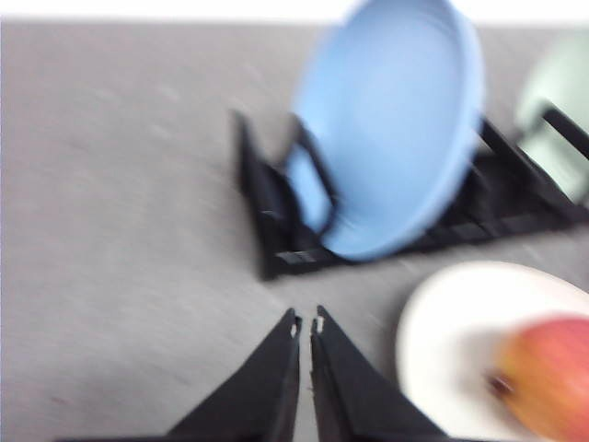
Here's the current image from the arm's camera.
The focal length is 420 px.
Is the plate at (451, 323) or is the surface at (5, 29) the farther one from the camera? surface at (5, 29)
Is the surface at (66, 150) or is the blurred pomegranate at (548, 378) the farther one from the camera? surface at (66, 150)
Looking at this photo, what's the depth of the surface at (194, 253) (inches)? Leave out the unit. 13.7
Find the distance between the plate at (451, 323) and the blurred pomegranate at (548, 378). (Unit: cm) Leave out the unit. 8.6
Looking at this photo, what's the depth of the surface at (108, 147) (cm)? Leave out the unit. 42.3
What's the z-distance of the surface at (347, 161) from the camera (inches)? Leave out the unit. 14.5
